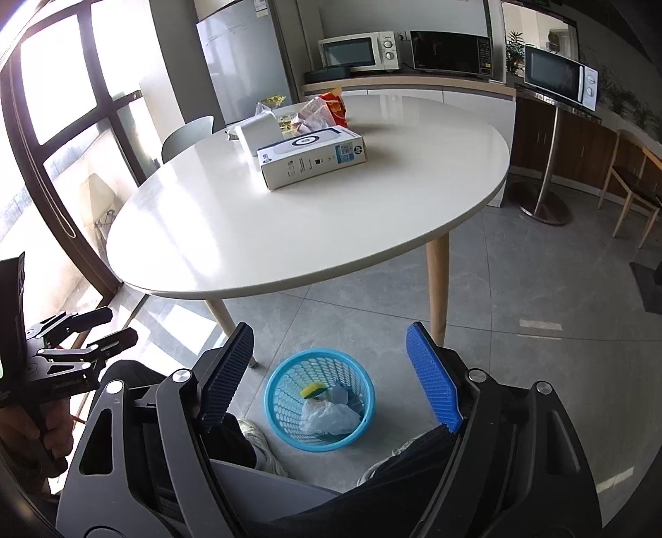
Question: Could you check if the spot at [444, 300] is closer to the camera than 40 inches? Yes or no?
Answer: yes

Question: How far is the spot at [516, 268] to the spot at [203, 162]?
Answer: 49.7 inches

Question: distance from camera to the spot at [135, 223]?
Answer: 12.3 inches

Question: What is the depth value of the spot at [203, 162]?
Answer: 17.1 inches

Question: Is the gap between the camera and the spot at [178, 97] smaller than 100 inches? Yes or no?
Answer: yes

Question: For my depth test, please say which of the spot at [336, 258] and the spot at [516, 268] is the farther object.
Answer: the spot at [516, 268]

